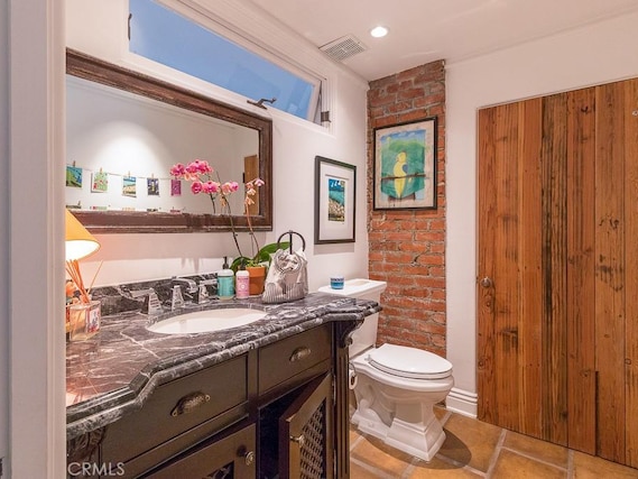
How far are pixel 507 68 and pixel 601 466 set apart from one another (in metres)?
2.27

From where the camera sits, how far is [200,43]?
164cm

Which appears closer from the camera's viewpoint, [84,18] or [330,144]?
[84,18]

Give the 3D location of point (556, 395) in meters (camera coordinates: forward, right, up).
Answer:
(1.94, 1.36, -0.89)

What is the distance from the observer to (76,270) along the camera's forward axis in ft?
3.41

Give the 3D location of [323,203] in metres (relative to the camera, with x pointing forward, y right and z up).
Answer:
(2.22, 0.03, 0.24)

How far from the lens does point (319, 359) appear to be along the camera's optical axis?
4.24 feet

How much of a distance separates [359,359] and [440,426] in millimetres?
590

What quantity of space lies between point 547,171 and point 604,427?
1419mm

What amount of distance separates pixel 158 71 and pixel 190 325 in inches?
41.3

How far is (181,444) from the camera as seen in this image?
847 mm

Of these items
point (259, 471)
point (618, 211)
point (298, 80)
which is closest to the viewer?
point (259, 471)

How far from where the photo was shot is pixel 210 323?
4.52ft

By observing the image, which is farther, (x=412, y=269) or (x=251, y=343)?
(x=412, y=269)

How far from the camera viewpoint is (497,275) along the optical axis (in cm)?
212

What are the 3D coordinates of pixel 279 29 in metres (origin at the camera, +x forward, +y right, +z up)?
(1.88, -0.22, 1.16)

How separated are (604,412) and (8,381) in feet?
8.14

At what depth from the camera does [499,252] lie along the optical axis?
2.12 meters

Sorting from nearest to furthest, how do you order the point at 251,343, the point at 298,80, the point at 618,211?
the point at 251,343 < the point at 618,211 < the point at 298,80

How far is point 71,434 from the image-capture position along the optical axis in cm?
58

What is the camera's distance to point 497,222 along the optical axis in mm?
2121

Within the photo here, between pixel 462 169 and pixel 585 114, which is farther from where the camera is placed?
pixel 462 169

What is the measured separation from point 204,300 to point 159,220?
0.39 m
